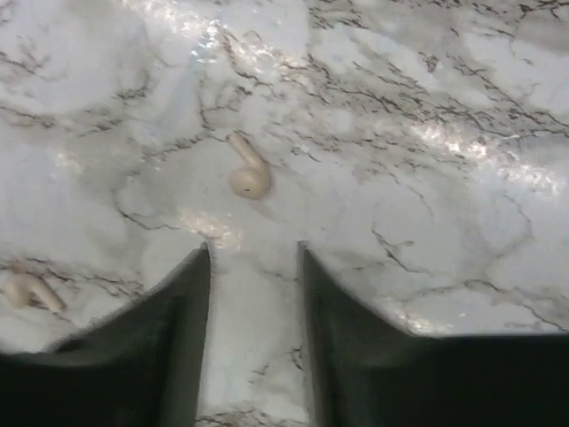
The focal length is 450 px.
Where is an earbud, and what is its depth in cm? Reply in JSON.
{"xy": [248, 181], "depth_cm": 21.5}
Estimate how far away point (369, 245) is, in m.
0.212
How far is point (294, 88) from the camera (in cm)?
20.6
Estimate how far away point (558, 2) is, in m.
0.187
